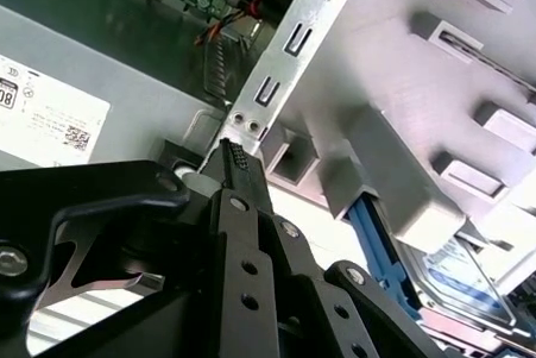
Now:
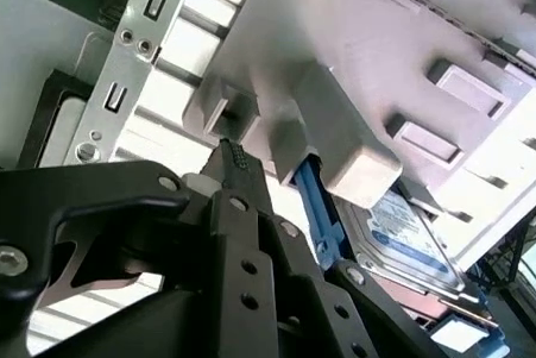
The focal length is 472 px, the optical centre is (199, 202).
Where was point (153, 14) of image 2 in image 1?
[264, 101]
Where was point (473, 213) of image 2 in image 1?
[514, 242]
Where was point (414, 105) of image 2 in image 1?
[460, 144]
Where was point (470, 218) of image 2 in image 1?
[510, 247]
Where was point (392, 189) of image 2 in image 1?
hidden
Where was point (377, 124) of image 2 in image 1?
[424, 162]
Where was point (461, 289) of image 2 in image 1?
[514, 324]
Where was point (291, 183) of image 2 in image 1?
[345, 218]
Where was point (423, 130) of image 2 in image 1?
[469, 167]
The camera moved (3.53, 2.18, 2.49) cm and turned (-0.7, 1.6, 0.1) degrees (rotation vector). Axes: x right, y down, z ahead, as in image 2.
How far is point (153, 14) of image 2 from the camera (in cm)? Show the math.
Same point in image 1: (264, 101)
Lens distortion: small
Without the rotation = (264, 101) rotated by (0.7, -1.6, -0.1) degrees = (251, 95)
Shift in x = 251 - 153 = 98 px
Pixels from centre = 251 - 199 = 52 px
Depth = (focal length * move right - pixels from centre * move ahead) / shift = (472 * 3.53 - 52 * 2.49) / 98 = (1666.16 - 129.48) / 98 = 1536.68 / 98 = 15.7 cm
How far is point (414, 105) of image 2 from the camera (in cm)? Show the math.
Same point in image 1: (460, 144)
Lens distortion: small
Without the rotation = (460, 144) rotated by (0.7, -1.6, -0.1) degrees = (443, 139)
Shift in y = 139 - 105 = 34 px
Pixels from centre = 139 - 202 = -63 px
Depth = (focal length * move down - pixels from centre * move ahead) / shift = (472 * 2.18 - (-63) * 2.49) / 34 = (1028.96 - (-156.87)) / 34 = 1185.83 / 34 = 34.9 cm
